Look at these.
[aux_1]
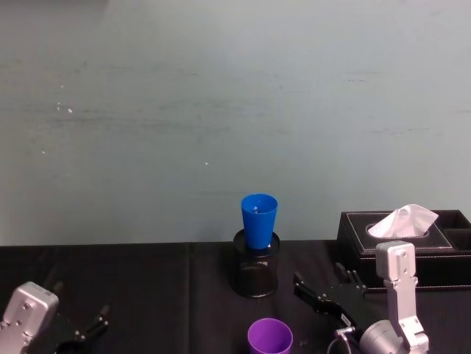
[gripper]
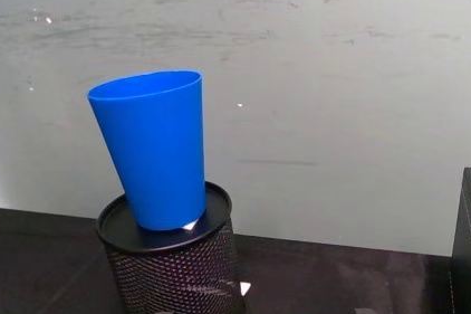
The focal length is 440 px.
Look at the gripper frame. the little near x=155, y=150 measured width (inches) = 2.0
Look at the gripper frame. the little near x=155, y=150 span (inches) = 3.8
